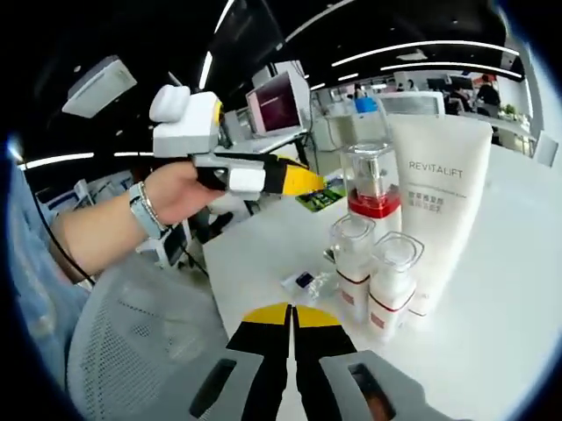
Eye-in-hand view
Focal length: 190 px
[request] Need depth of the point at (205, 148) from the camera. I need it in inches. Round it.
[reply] 6 inches
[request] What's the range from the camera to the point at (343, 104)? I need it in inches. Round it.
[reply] 102 inches
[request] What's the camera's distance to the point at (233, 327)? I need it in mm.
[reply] 209 millimeters
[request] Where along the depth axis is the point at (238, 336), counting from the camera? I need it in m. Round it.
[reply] 0.07 meters
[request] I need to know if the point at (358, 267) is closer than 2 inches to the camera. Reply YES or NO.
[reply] NO
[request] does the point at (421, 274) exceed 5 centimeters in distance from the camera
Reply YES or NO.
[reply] YES
